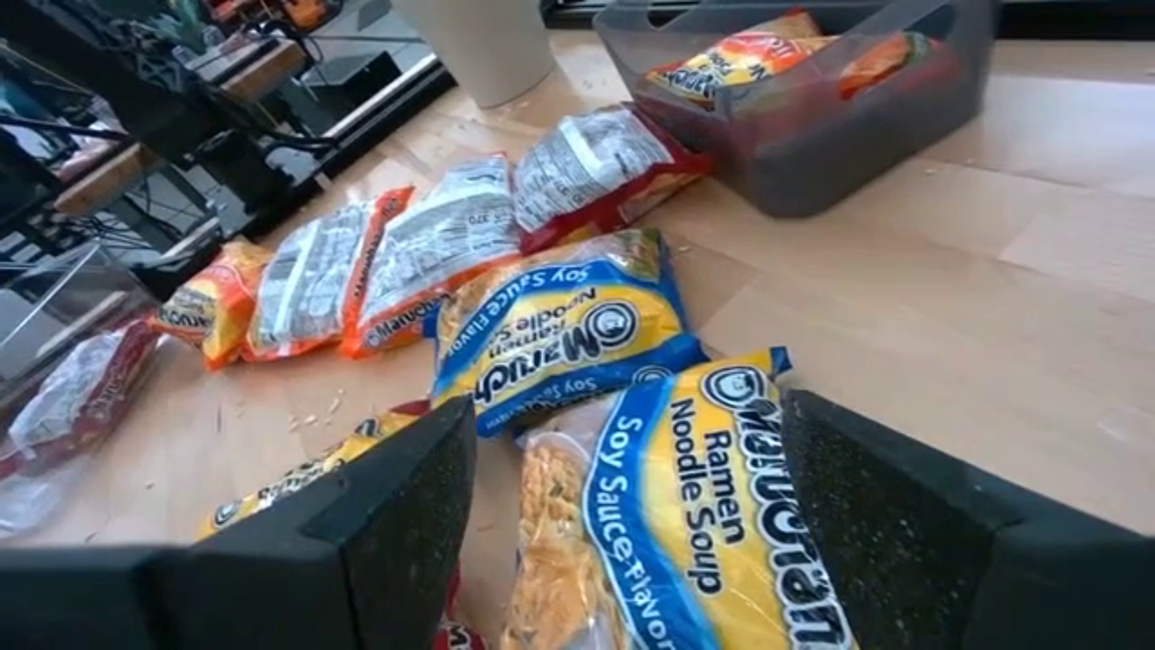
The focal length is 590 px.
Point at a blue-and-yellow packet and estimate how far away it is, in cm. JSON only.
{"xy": [672, 562], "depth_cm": 16.0}
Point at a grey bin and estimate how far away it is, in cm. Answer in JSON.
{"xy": [800, 143], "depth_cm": 26.3}
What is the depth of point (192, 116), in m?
0.552
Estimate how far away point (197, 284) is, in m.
0.470
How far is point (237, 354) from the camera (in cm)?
44.8
